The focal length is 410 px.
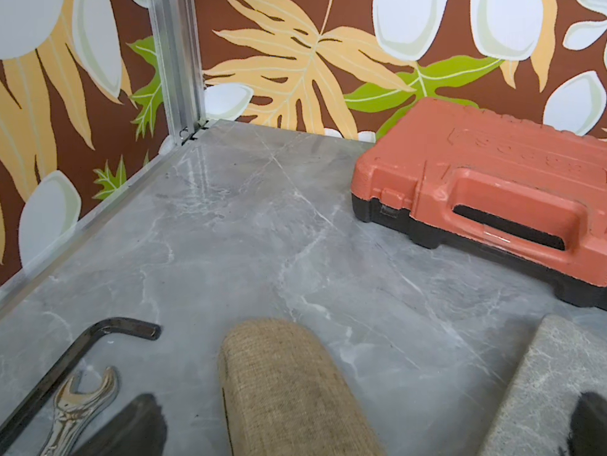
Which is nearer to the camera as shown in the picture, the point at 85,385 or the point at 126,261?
the point at 85,385

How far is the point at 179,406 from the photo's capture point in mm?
251

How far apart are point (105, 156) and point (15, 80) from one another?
0.12 metres

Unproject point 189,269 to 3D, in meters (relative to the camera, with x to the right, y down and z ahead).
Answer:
(-0.082, 0.027, 0.333)

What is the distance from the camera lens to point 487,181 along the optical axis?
0.32m

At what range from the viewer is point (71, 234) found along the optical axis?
437mm

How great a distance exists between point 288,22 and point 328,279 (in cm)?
30.7

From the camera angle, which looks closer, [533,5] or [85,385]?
[85,385]

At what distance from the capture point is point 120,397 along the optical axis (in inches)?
10.10

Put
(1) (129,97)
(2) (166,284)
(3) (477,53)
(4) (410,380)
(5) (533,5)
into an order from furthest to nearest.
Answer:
(1) (129,97)
(3) (477,53)
(5) (533,5)
(2) (166,284)
(4) (410,380)

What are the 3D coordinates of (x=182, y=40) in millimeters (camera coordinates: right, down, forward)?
(-138, -207, 493)

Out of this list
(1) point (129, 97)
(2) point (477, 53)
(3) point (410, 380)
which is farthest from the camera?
(1) point (129, 97)

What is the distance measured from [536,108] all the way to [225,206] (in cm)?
36.4

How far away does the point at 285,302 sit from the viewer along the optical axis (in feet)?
1.00

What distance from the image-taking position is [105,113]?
1.459 ft

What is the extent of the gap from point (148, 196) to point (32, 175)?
0.09 metres

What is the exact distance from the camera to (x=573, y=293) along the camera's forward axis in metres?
0.28

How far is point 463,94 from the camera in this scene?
1.512ft

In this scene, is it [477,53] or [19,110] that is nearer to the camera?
[19,110]

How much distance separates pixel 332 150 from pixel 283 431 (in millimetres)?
337

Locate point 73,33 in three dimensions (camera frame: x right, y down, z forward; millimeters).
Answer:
(-201, -163, 387)

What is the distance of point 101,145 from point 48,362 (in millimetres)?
238

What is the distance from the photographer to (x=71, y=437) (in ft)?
0.79
